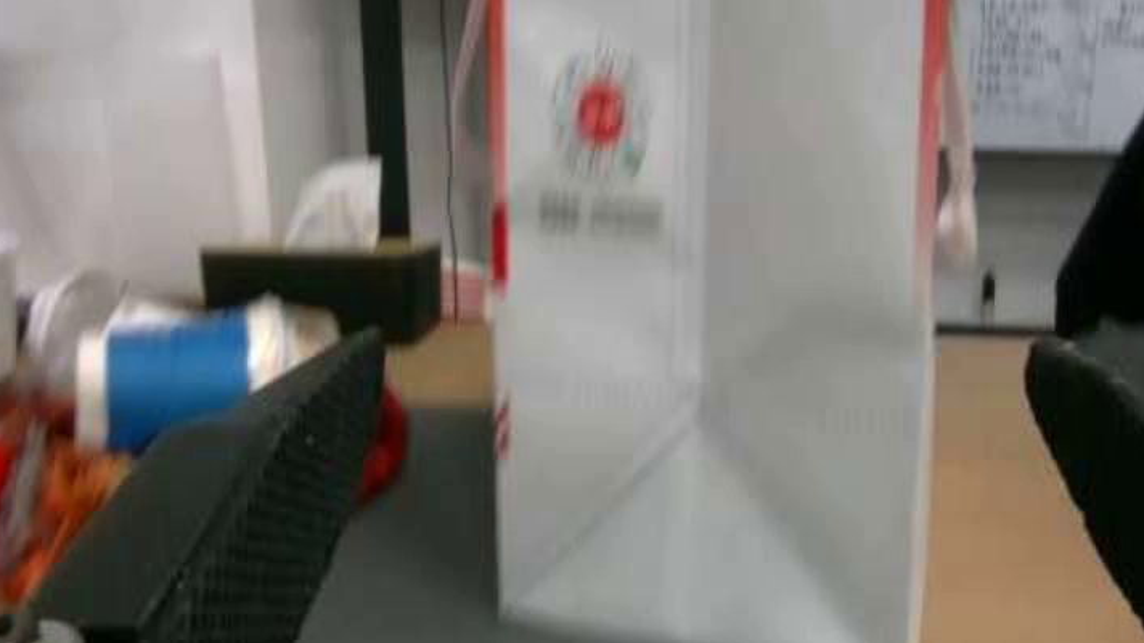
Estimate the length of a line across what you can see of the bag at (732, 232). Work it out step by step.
Real size ≈ 18.5 cm
Endpoints: (493, 222), (931, 242)
Size in pixels = √((931 − 493)² + (242 − 222)²) = 438 px
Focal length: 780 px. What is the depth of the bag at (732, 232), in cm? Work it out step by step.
Distance from the camera = focal length × real size / size in pixels = 780 × 18.5 / 438 = 32.9 cm
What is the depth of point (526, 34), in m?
0.334
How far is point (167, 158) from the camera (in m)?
0.846
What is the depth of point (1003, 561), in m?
0.395
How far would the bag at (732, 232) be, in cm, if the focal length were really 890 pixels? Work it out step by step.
Distance from the camera = focal length × real size / size in pixels = 890 × 18.5 / 438 = 37.6 cm
